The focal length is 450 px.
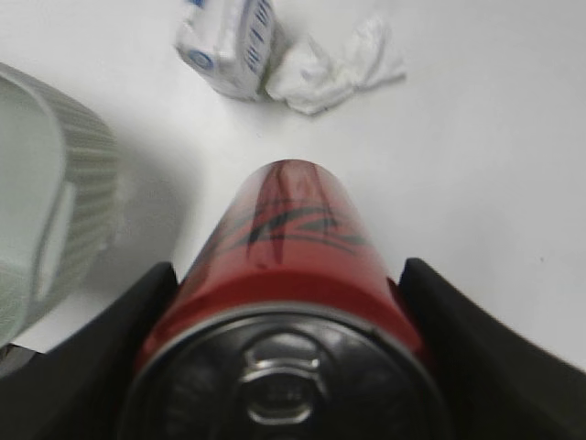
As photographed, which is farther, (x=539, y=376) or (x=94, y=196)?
(x=94, y=196)

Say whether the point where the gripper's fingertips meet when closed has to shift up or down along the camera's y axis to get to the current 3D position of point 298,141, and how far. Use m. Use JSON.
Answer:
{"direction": "up", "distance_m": 0.074}

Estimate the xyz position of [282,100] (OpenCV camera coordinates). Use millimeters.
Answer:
(-10, -81, 353)

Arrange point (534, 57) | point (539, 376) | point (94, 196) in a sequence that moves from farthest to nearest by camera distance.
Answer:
1. point (534, 57)
2. point (94, 196)
3. point (539, 376)

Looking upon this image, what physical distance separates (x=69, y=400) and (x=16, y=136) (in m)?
0.33

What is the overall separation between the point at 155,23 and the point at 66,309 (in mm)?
239

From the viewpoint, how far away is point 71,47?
14.00 inches

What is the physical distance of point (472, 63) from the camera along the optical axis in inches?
13.63

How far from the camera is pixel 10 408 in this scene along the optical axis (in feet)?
0.20

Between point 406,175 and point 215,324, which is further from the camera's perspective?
point 406,175

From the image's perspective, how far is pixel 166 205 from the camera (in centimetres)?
36.1

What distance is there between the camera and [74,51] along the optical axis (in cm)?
35.6

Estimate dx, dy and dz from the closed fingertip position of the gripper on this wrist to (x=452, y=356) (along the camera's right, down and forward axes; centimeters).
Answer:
(3.1, 0.3, -3.7)

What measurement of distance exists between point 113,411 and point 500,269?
33.8 centimetres

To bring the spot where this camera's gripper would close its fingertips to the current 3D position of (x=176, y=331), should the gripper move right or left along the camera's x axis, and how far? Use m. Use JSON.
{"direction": "left", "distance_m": 0.019}

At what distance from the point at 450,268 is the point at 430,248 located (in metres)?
0.02

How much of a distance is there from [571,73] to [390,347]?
0.35 metres

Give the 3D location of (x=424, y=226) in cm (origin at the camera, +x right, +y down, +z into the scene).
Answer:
(10.2, 1.8, 35.5)

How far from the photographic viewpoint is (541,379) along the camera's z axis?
6.8 cm

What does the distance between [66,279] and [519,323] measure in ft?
1.07

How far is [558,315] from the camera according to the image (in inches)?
13.96

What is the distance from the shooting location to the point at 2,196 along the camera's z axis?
35.9 cm

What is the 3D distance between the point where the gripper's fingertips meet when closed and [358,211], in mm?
241

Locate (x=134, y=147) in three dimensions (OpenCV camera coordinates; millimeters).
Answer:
(-128, -45, 359)

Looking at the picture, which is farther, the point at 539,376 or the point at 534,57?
the point at 534,57

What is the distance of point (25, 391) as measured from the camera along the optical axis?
0.07 metres

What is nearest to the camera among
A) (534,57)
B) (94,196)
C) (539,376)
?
(539,376)
